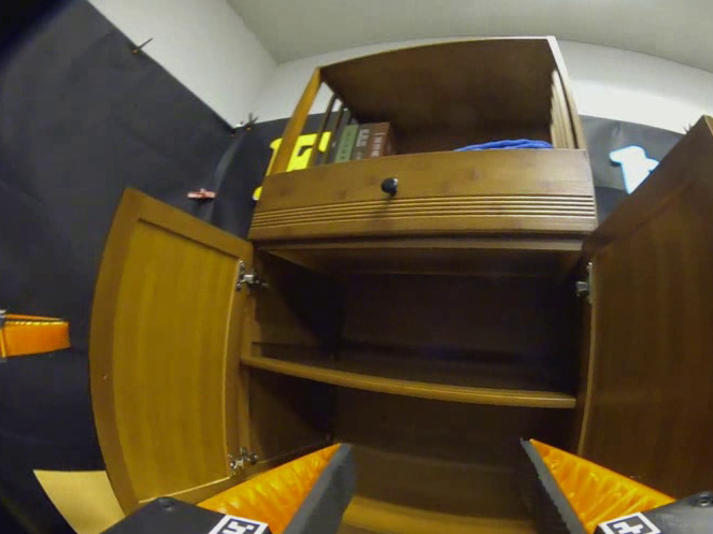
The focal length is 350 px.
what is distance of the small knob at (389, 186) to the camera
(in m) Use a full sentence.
From the lens, the small knob at (389, 186) is about 0.517 m away.
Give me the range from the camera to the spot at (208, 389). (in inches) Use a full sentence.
In this image, the depth of the spot at (208, 389) is roughly 19.3 in.
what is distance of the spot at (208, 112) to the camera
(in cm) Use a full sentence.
The z-distance from the camera to the spot at (208, 112) is 117.0 cm.
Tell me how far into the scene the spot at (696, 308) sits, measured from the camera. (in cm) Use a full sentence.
The estimated depth of the spot at (696, 308) from the camera is 15.0 cm.
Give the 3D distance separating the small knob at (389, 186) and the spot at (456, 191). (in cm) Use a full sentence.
The real-world distance between the small knob at (389, 186) and the spot at (456, 191) is approximately 10.3 cm.
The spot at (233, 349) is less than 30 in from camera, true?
yes
